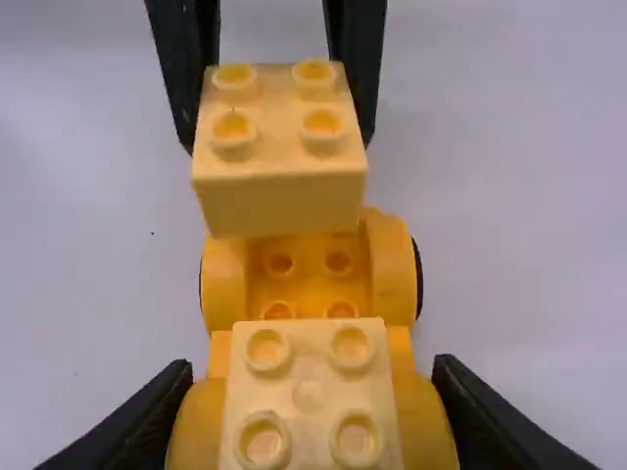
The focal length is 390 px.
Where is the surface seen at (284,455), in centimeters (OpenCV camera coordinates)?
(-0.5, 3.7, 6.5)

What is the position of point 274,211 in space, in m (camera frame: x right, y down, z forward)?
(-0.008, -0.006, 0.079)

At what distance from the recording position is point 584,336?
119 mm

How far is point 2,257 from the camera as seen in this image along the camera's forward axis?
0.469 feet

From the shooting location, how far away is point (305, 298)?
102mm

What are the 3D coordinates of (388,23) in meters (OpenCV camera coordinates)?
(0.048, -0.140, 0.248)

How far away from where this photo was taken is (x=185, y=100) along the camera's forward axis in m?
0.081

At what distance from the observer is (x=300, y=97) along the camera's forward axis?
0.266 ft

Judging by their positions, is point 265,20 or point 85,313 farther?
point 265,20

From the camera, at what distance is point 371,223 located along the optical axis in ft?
0.343

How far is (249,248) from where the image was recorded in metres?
0.104

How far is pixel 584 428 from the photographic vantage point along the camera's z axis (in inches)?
4.08

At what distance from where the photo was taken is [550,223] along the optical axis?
0.146 metres

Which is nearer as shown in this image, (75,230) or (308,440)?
(308,440)

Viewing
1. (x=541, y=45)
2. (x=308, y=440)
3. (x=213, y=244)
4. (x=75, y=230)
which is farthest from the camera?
(x=541, y=45)

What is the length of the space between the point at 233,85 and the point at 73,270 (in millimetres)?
102

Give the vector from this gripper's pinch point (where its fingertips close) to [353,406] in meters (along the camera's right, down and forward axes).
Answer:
(0.006, -0.004, -0.025)

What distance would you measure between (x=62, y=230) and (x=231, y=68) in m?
0.110

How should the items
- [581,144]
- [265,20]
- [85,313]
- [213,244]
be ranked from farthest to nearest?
[265,20], [581,144], [85,313], [213,244]

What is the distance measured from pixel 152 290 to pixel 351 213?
0.281 feet

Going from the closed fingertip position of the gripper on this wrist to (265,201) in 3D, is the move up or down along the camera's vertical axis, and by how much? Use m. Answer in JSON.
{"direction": "up", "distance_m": 0.042}

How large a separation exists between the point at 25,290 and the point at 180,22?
0.371 feet

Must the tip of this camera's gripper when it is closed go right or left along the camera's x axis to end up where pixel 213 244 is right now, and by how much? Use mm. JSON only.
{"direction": "left", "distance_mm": 27}

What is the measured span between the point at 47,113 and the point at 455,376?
0.740 ft

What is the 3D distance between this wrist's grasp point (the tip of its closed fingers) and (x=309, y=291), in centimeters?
2.2
